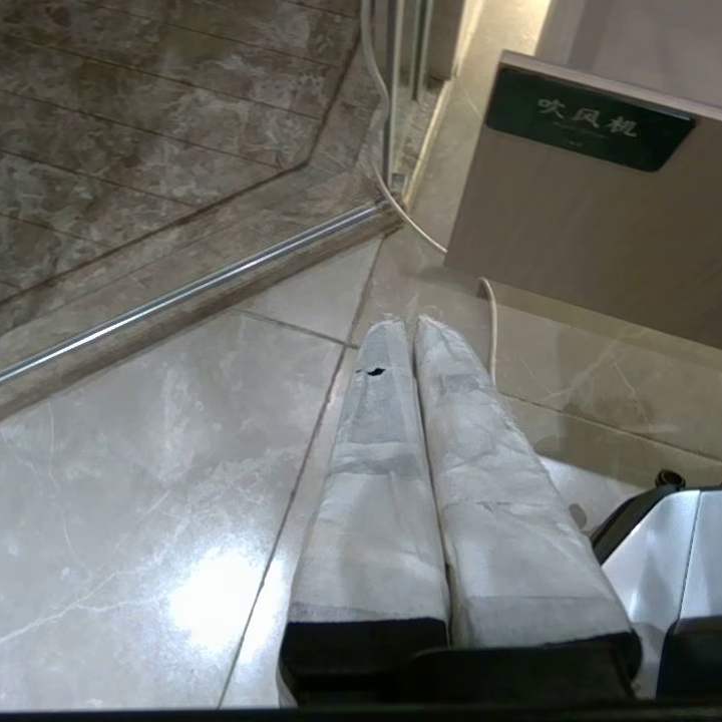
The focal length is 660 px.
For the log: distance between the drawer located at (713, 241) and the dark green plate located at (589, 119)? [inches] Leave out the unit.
4.9
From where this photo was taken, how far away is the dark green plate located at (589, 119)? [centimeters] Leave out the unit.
31.7
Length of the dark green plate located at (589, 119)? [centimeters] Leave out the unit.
9.4
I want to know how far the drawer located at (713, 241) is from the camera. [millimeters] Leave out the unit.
380
